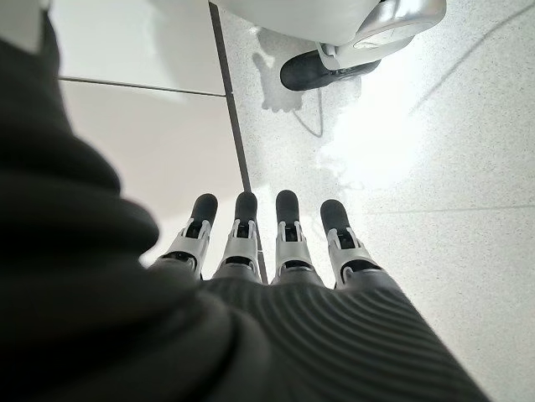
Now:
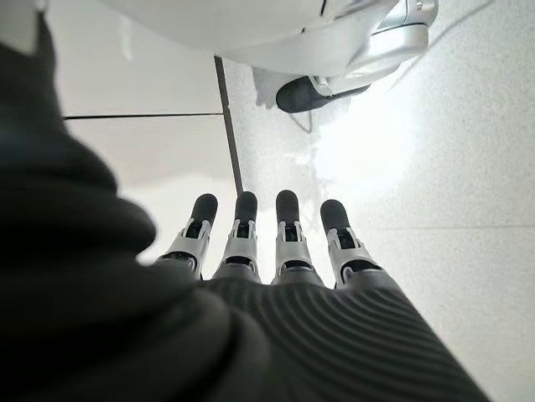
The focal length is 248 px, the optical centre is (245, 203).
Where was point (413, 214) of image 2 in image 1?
[428, 196]
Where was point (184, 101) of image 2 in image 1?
[183, 79]
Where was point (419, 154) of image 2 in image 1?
[433, 132]
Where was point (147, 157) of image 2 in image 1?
[145, 132]
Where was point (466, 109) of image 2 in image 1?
[482, 81]
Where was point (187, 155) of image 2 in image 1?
[188, 135]
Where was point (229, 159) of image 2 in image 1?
[233, 146]
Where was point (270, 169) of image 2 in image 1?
[276, 154]
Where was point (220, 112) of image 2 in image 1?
[223, 95]
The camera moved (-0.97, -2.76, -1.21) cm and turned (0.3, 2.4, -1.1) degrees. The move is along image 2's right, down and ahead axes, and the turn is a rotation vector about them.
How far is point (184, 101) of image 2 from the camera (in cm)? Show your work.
In image 1: (183, 79)
Lens distortion: small
Corrected for the turn = (183, 79) rotated by (-0.3, -2.4, 1.1) degrees = (174, 78)
Shift in y = 78 - 101 = -23 px
Pixels from centre = 78 - 203 = -125 px
Depth = (focal length * move down - pixels from centre * move ahead) / shift = (248 * (-2.76) - (-125) * (-1.21)) / (-23) = (-684.48 - 151.25) / (-23) = -835.73 / (-23) = 36.3 cm
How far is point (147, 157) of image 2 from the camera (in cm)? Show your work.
In image 1: (145, 132)
Lens distortion: small
Corrected for the turn = (145, 132) rotated by (-0.3, -2.4, 1.1) degrees = (134, 130)
Shift in y = 130 - 157 = -27 px
Pixels from centre = 130 - 203 = -73 px
Depth = (focal length * move down - pixels from centre * move ahead) / shift = (248 * (-2.76) - (-73) * (-1.21)) / (-27) = (-684.48 - 88.33) / (-27) = -772.81 / (-27) = 28.6 cm
